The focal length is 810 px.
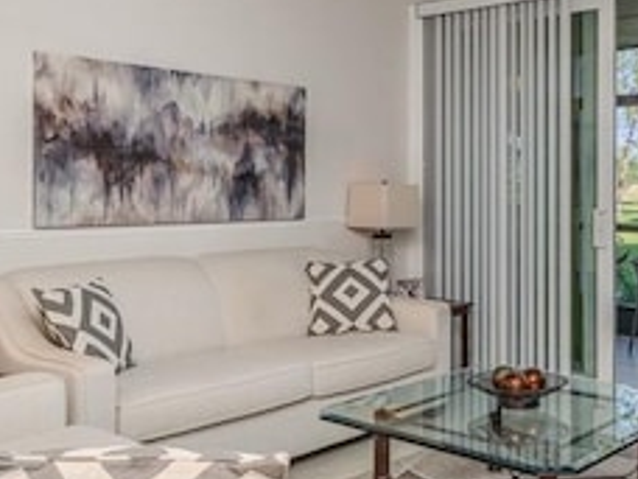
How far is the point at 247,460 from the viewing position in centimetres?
137

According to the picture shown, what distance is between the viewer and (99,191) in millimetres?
4058

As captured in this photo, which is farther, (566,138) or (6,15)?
(566,138)

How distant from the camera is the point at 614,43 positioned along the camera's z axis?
4.35 meters

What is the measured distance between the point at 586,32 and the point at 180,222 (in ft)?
8.24

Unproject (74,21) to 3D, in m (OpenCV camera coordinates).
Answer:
(-1.09, -1.02, 3.93)

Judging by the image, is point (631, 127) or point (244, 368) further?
point (631, 127)

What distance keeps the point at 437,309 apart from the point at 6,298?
6.52ft

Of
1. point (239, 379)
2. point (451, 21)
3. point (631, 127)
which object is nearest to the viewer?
point (239, 379)

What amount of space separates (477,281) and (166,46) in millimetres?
2295

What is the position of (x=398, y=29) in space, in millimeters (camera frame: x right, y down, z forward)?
(548, -1405, 5295)

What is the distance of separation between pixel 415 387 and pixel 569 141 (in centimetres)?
196

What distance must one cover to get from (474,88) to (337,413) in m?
2.69

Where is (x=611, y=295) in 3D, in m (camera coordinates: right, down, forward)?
(1.68, 0.32, 4.46)

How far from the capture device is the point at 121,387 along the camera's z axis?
128 inches

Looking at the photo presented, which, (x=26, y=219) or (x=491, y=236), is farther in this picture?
(x=491, y=236)

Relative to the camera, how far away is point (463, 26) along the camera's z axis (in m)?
5.04

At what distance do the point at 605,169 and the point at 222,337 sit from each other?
227 cm

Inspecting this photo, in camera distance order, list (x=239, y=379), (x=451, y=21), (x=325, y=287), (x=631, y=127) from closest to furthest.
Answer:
1. (x=239, y=379)
2. (x=325, y=287)
3. (x=451, y=21)
4. (x=631, y=127)

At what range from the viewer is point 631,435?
2594 mm

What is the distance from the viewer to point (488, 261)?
16.3 ft

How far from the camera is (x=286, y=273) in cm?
432

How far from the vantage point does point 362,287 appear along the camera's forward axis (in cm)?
428
